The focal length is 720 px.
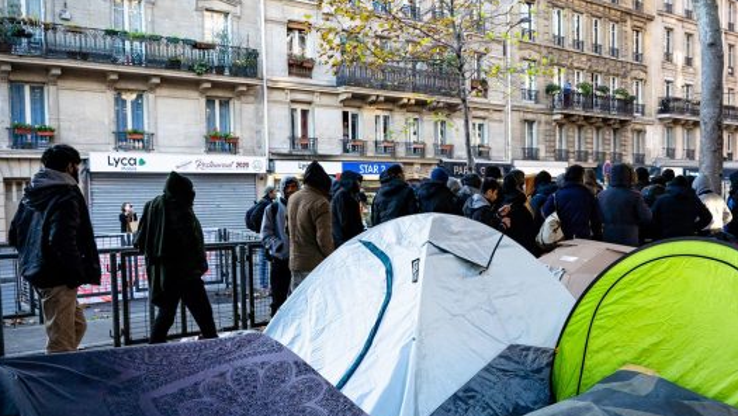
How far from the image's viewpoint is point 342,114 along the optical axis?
1200 inches

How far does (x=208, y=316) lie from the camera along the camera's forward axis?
7162mm

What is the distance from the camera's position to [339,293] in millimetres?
5189

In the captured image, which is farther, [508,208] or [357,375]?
[508,208]

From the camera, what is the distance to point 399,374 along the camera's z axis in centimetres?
438

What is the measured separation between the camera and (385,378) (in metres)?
4.40

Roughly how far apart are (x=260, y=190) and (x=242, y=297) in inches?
766

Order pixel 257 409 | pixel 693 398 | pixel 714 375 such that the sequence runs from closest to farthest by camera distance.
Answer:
1. pixel 257 409
2. pixel 693 398
3. pixel 714 375

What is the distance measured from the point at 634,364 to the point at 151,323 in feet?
19.1

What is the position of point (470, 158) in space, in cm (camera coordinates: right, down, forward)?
(248, -122, 1743)

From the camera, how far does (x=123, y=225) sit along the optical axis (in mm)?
21511

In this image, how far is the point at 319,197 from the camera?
301 inches

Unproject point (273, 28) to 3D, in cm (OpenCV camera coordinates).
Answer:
(-367, -696, 2877)

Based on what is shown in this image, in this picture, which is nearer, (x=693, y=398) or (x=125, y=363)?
(x=125, y=363)

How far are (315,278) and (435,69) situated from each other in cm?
2784

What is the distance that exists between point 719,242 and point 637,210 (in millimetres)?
4538

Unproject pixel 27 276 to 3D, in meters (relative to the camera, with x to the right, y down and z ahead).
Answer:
(-2.67, 0.54, 5.88)

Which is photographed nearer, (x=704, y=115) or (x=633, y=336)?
(x=633, y=336)

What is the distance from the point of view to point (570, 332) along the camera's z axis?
4491mm

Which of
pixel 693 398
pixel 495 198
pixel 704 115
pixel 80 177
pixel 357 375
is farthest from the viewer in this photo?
pixel 80 177

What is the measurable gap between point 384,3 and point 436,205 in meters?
10.3

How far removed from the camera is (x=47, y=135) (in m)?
24.7

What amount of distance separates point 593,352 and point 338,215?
433 cm
